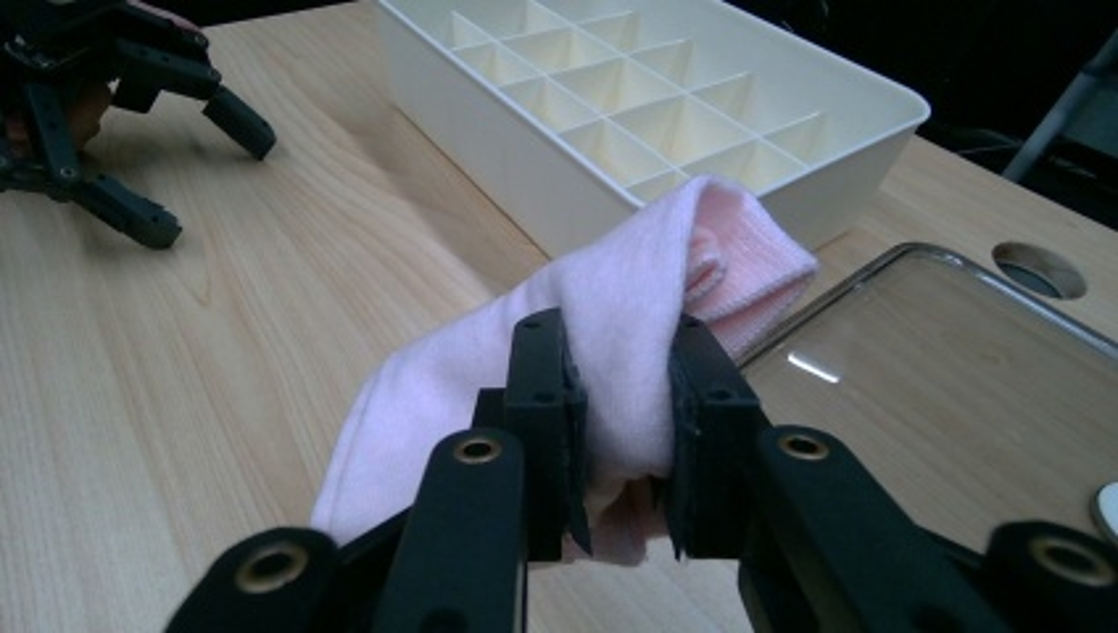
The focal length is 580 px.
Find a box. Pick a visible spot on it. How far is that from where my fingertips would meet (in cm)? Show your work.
Where the fingertips would meet: pixel (603, 349), depth ≈ 11.2 cm
Box: pixel (707, 90), depth ≈ 35.3 cm
Forward = object depth − fingertip depth = 35.3 − 11.2 = 24.1 cm
Right of the fingertips ≈ 8.4 cm
Down from the fingertips ≈ -14.6 cm
Total distance = √(forward² + right² + down²) = √(24.1² + 8.4² + (-14.6)²) = 29.4 cm
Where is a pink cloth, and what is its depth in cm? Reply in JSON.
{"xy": [700, 257], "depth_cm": 10.5}
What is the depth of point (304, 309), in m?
0.273
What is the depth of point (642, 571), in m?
0.202
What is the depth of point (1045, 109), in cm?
147.3
